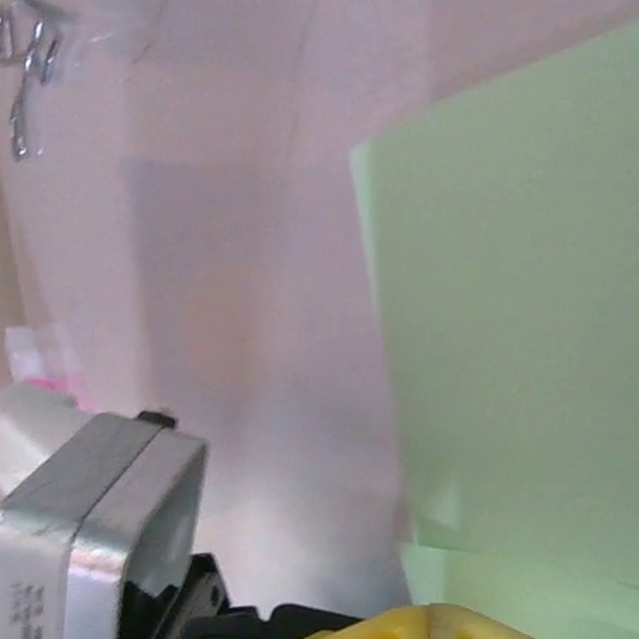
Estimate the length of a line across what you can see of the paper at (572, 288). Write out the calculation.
Actual span ≈ 10.2 cm
Edges: (552, 56), (597, 576)
Span in pixels = √((597 − 552)² + (576 − 56)²) = 522 px
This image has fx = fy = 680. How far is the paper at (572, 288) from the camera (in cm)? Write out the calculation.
Depth = focal length × actual span ÷ span in pixels = 680 × 10.2 ÷ 522 = 13.3 cm
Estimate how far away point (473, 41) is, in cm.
13.9
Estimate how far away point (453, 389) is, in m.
0.16
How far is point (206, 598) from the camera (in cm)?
19.6
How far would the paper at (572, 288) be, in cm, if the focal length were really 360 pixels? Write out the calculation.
Depth = focal length × actual span ÷ span in pixels = 360 × 10.2 ÷ 522 = 7.0 cm
